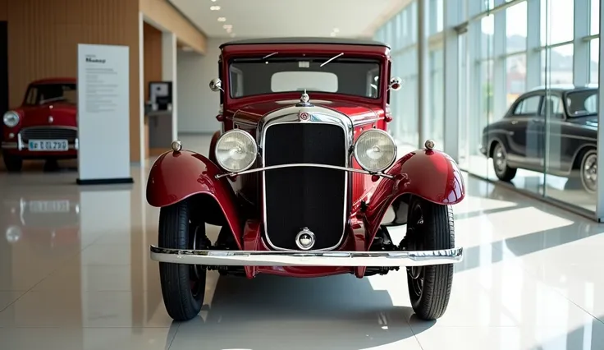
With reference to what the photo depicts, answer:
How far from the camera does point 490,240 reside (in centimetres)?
584

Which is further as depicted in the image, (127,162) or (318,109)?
(127,162)

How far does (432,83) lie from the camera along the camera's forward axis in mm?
17891

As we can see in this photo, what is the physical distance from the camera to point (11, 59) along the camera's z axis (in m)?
13.5

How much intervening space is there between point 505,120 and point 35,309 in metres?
6.99

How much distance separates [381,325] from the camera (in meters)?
3.63

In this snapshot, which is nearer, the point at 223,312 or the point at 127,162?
the point at 223,312

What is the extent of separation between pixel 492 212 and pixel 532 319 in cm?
374

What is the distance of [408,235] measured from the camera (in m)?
3.83

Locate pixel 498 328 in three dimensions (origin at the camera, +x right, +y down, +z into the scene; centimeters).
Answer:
(95, 74, 356)

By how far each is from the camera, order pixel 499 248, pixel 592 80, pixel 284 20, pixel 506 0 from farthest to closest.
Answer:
pixel 284 20 → pixel 506 0 → pixel 592 80 → pixel 499 248

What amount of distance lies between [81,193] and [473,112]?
6218 millimetres

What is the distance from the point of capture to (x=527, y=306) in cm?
394

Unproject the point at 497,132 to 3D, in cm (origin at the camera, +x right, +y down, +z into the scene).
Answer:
(257, -55, 969)

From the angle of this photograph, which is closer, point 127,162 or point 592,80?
point 592,80

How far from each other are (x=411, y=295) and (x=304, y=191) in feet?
2.82

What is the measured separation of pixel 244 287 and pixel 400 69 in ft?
58.5

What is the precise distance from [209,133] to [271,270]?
23.4 meters

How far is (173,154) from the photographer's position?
376 centimetres

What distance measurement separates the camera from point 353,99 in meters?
4.64

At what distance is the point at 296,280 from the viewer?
461 cm

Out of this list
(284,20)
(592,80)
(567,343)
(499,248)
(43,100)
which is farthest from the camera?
(284,20)

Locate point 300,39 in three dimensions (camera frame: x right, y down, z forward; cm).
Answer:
(-1, -85, 461)
